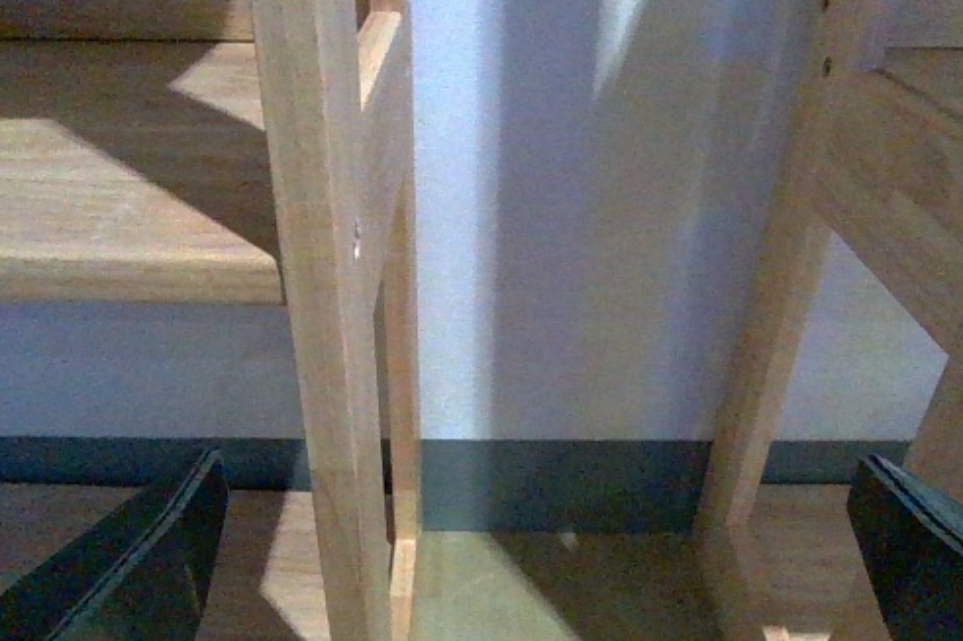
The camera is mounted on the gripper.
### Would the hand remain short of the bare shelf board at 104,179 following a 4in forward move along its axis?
Yes

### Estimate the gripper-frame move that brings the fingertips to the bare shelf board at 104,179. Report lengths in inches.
5.7in left, 1.3in down, 8.1in forward

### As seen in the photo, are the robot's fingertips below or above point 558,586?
Above

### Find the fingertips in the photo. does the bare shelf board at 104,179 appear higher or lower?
Higher

